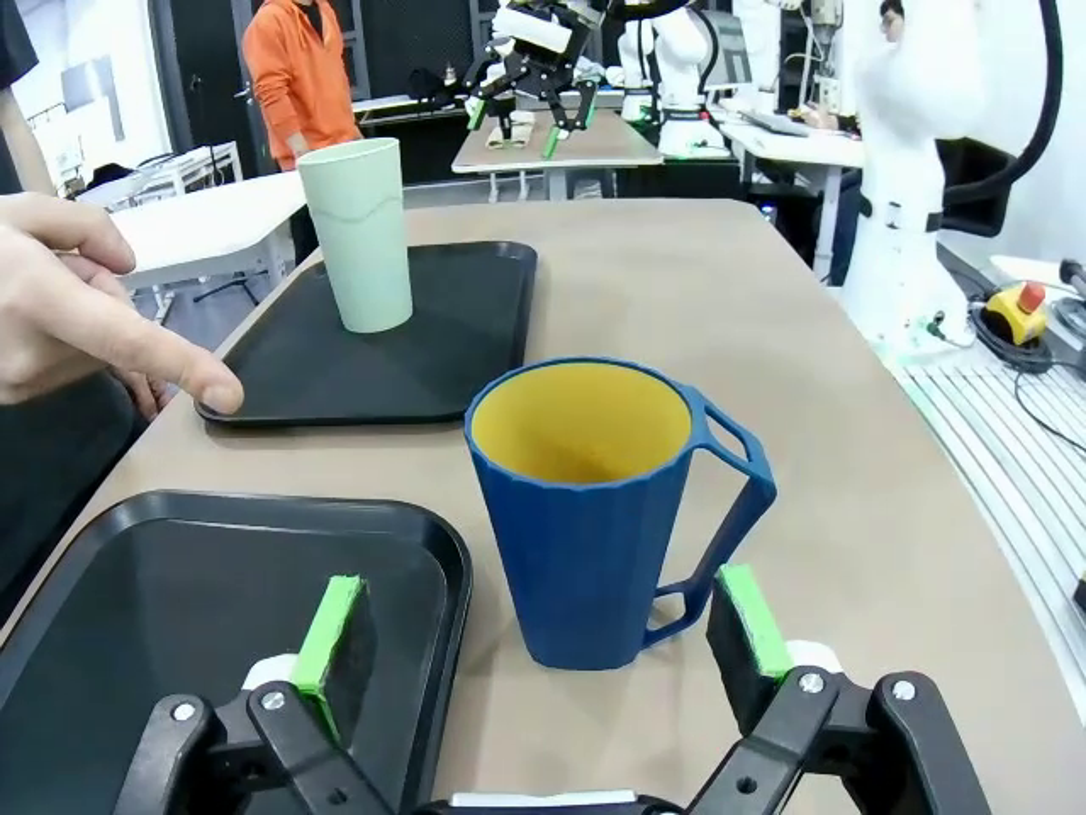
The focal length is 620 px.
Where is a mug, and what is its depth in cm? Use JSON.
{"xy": [582, 445], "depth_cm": 25.3}
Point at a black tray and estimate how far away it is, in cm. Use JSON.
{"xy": [311, 374], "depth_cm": 46.4}
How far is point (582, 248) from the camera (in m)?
0.671
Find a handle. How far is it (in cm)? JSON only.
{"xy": [755, 500], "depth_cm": 21.1}
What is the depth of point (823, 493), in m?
0.330
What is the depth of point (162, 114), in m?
3.578
